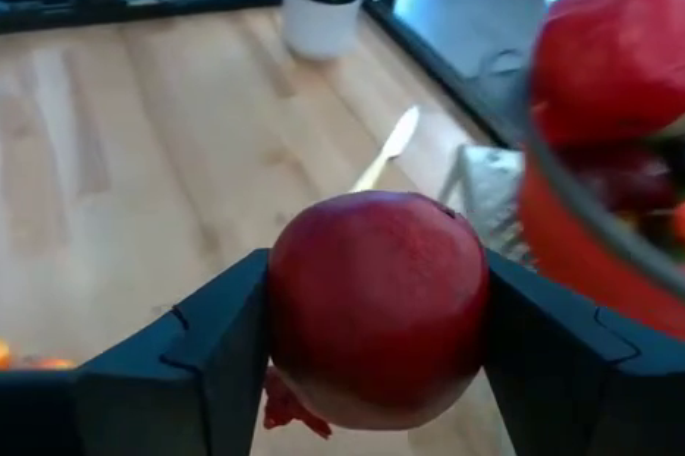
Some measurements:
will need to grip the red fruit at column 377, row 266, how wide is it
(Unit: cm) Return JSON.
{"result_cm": 3.8}

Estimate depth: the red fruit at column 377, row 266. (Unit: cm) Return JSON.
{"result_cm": 7.9}

